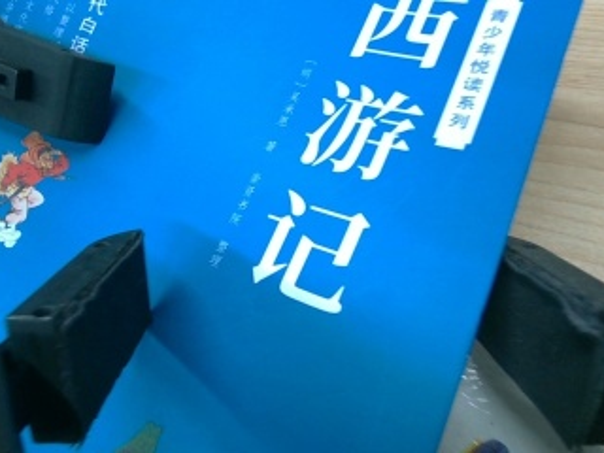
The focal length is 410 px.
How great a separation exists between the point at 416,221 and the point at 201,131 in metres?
0.07

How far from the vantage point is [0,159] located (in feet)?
0.45

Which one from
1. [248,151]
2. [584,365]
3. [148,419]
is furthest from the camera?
[248,151]

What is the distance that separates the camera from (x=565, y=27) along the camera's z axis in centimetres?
10.2

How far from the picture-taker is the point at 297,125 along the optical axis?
0.372 feet

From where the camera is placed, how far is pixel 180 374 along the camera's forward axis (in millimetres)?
88

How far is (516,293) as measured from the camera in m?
0.08

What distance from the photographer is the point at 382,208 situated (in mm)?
101

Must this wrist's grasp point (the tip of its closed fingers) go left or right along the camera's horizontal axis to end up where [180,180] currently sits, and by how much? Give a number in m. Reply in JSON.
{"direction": "left", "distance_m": 0.036}

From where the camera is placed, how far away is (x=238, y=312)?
10.3 cm

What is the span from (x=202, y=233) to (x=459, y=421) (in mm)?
80

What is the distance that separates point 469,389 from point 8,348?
9.9 centimetres

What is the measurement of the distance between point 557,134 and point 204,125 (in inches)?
4.40

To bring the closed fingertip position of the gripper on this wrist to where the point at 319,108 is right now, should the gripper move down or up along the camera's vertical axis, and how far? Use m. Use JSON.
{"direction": "up", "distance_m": 0.039}

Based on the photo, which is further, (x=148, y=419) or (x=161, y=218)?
(x=161, y=218)

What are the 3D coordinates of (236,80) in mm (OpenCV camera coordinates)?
(-20, -44, 123)

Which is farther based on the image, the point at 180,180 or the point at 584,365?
the point at 180,180

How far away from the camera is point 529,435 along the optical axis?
9.7 centimetres

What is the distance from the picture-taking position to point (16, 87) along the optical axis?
0.10 meters

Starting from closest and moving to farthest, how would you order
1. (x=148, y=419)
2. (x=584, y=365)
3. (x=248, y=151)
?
(x=584, y=365), (x=148, y=419), (x=248, y=151)

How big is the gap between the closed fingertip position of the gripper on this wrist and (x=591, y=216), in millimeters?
83

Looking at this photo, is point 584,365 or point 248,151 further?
point 248,151

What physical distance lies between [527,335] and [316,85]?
0.08 metres

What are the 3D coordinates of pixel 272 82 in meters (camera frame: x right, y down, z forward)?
(-0.009, -0.042, 0.119)

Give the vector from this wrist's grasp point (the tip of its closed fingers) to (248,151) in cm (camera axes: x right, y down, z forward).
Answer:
(-1.6, -2.8, 0.2)

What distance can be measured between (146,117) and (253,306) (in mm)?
71

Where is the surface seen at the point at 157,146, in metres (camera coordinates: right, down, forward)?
(-0.045, -0.025, 0.123)
